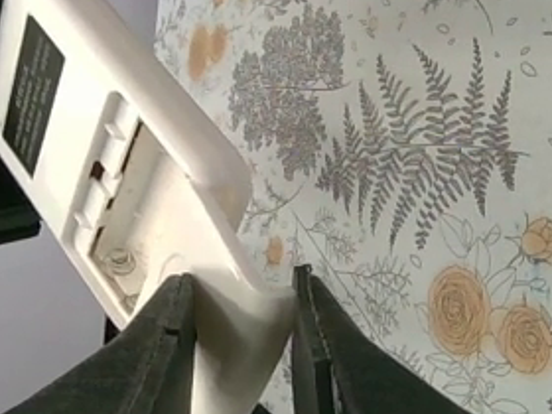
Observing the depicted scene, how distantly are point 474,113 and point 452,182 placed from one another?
0.032m

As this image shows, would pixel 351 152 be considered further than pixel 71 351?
No

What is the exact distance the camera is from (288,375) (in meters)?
0.474

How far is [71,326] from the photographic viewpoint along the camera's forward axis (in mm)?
788

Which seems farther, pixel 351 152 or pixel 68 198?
pixel 351 152

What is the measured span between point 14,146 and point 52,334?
0.630 m

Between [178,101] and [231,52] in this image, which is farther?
[231,52]

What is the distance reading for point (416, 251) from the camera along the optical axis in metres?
0.370

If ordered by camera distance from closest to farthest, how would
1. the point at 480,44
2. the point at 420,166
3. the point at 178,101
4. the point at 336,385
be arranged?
the point at 336,385 < the point at 178,101 < the point at 480,44 < the point at 420,166

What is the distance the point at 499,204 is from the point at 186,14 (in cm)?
41.1

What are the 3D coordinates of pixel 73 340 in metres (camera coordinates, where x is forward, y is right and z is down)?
(0.792, -0.208, 0.137)

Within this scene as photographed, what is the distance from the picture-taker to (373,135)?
0.405 metres

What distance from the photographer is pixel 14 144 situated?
0.189 m

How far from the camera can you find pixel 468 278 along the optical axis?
33.7cm

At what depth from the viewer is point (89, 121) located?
16.4 centimetres

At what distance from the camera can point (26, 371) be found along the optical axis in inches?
30.64

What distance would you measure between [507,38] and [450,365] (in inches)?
5.63

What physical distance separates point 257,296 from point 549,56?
208 millimetres

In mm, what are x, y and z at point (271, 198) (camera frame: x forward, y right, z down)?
(505, -3, -6)

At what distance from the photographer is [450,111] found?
352 millimetres

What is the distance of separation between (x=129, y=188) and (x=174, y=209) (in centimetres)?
1.6

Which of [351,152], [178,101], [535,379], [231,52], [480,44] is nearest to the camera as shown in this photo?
[178,101]

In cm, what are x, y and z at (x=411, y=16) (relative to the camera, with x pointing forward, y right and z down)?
(38.0, 6.6, -9.3)
